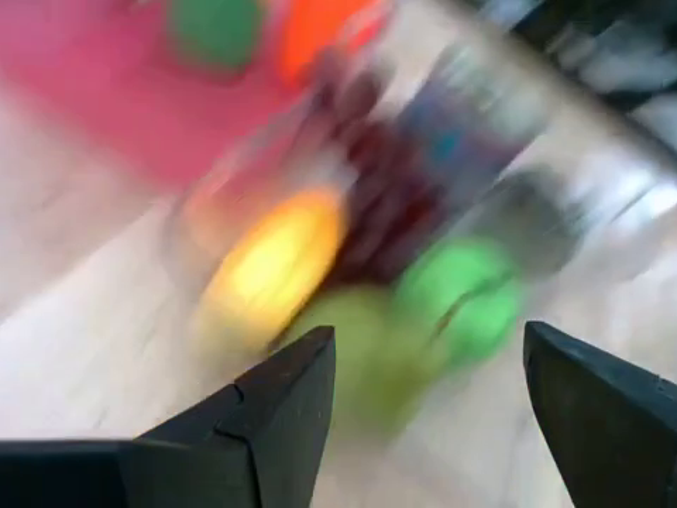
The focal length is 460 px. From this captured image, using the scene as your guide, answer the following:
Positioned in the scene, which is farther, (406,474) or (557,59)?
(557,59)

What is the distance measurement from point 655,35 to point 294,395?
28.27 inches

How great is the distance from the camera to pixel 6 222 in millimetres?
263

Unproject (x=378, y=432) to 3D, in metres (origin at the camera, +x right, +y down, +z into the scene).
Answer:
(0.024, 0.106, 0.269)

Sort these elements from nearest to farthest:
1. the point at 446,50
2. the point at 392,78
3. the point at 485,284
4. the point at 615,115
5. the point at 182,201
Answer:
1. the point at 485,284
2. the point at 182,201
3. the point at 392,78
4. the point at 446,50
5. the point at 615,115

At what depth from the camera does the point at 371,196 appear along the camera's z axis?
0.915ft

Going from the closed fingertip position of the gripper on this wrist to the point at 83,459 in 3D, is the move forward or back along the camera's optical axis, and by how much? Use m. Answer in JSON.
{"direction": "back", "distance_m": 0.071}

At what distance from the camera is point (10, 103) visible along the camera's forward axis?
0.991 feet

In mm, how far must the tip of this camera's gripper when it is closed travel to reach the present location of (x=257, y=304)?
133

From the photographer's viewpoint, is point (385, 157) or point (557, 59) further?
point (557, 59)

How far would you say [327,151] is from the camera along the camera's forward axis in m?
0.380

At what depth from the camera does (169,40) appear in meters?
0.368

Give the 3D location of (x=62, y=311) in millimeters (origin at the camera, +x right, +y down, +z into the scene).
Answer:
(-141, 30, 249)

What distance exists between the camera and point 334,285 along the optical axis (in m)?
0.258

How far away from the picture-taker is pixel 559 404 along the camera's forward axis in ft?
0.272

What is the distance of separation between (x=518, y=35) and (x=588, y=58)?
0.346 feet

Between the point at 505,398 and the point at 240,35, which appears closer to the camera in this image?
the point at 505,398

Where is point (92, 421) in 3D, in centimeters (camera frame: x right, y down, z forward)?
(-11.6, 7.9, 22.7)

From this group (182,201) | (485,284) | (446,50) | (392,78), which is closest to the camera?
(485,284)

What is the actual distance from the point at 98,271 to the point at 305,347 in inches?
8.44

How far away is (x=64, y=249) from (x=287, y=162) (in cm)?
15.9

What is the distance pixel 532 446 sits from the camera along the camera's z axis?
301mm

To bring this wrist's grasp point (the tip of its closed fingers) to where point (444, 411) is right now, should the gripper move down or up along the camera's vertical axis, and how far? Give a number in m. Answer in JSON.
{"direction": "down", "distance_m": 0.083}

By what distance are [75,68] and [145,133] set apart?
69 mm

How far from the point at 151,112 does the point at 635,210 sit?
52.8cm

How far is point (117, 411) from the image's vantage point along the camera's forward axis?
23.2cm

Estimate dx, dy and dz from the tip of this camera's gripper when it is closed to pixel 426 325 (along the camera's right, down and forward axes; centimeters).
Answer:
(2.7, 1.8, 13.6)
